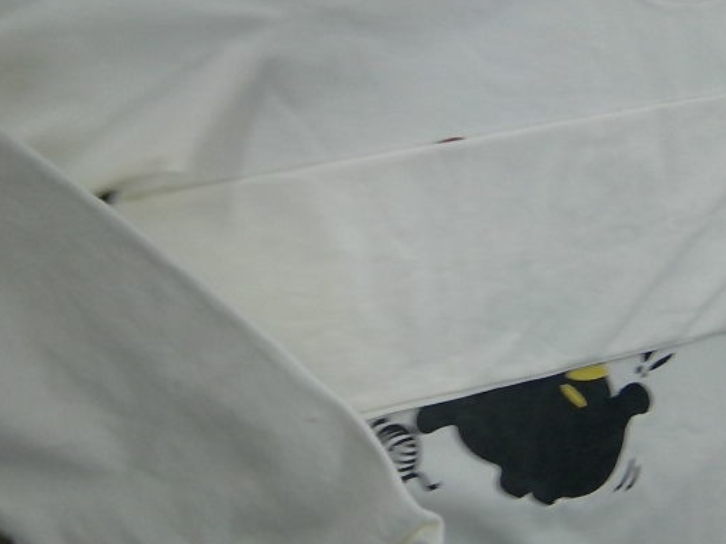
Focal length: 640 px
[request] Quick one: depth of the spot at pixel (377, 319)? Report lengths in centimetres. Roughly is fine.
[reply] 32 cm
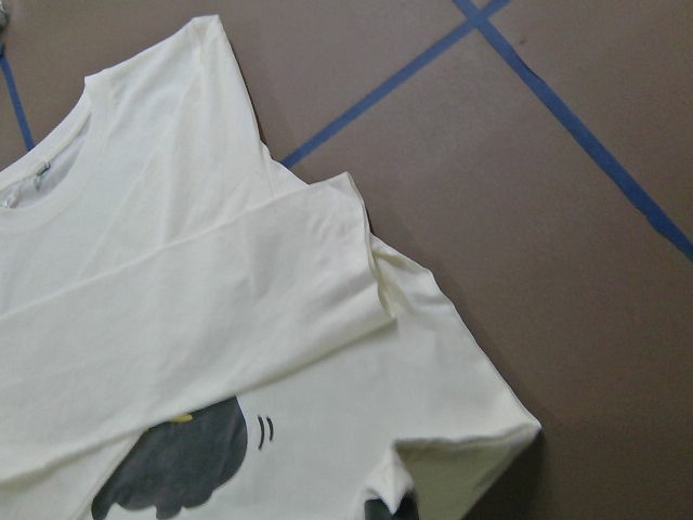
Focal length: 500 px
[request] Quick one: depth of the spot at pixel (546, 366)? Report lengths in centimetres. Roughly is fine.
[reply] 29 cm
